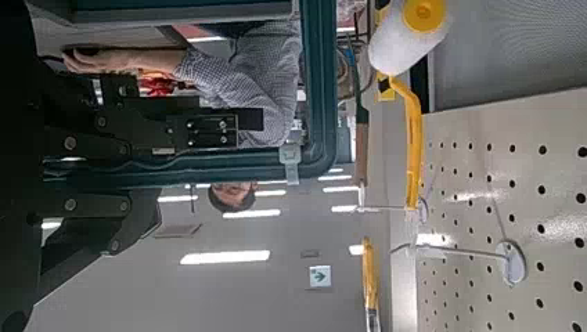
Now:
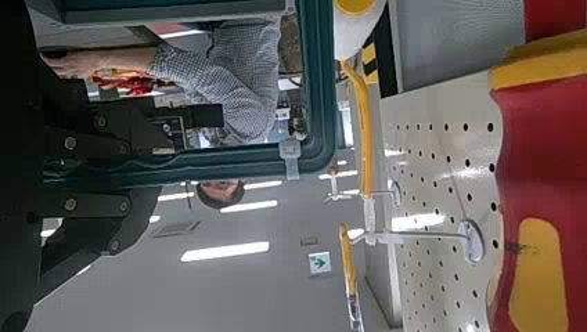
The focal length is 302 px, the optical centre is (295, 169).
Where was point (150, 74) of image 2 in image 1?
[175, 76]
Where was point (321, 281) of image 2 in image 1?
[321, 295]
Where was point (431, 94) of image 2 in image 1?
[473, 114]
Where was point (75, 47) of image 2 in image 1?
[108, 46]
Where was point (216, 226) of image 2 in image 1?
[218, 231]
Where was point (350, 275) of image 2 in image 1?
[372, 289]
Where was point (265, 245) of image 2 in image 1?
[265, 254]
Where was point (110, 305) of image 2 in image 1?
[106, 302]
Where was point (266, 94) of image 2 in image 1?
[285, 104]
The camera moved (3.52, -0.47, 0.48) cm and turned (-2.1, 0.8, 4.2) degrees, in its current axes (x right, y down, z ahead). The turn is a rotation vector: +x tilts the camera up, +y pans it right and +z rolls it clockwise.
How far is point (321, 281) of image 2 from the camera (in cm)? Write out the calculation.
Match in image 1: (321, 295)
Lens distortion: small
With the camera's turn undone = (321, 295) rotated by (2.1, -0.8, -4.2) degrees = (325, 280)
Parallax in x = 325 - 321 = 4 px, too small to triangulate
Depth ≈ 312.2 cm
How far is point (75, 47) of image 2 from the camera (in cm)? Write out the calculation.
Match in image 1: (108, 46)
Lens distortion: small
With the camera's turn undone = (108, 46) rotated by (2.1, -0.8, -4.2) degrees = (90, 46)
Parallax in x = 90 - 75 = 15 px
Pixels from centre = 90 - 295 = -205 px
Depth = (focal length · move right - pixels from centre · move ahead) / parallax = (302 · 3.52 - (-205) · 0.48) / 15 = (1063.04 - (-98.4)) / 15 = 1161.44 / 15 = 77.4 cm
